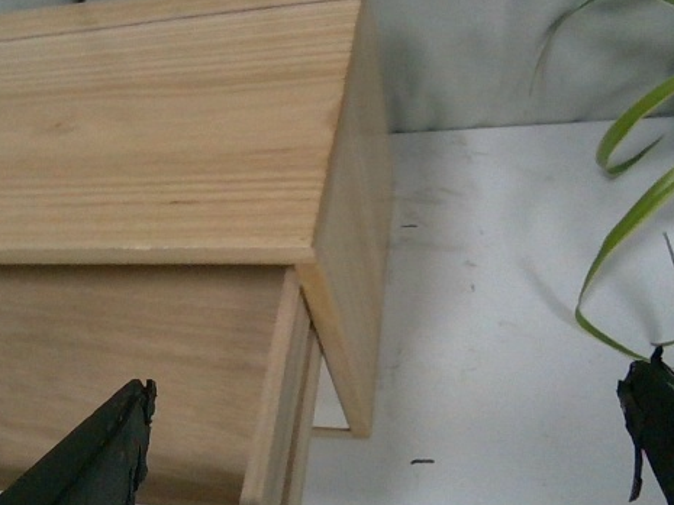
**Question:** Which of point (x=28, y=60) and point (x=277, y=71) is the camera farther from?
**Answer:** point (x=28, y=60)

**Question:** So how far away from us is point (x=416, y=427) in this picture? No need to be exact.
**Answer:** approx. 41 cm

**Question:** Can you tell how far point (x=9, y=71) is from the camera? No need to be exact.
**Answer:** approx. 41 cm

**Question:** What's the camera's distance to point (x=460, y=329)? No need to be exact.
**Answer:** approx. 46 cm

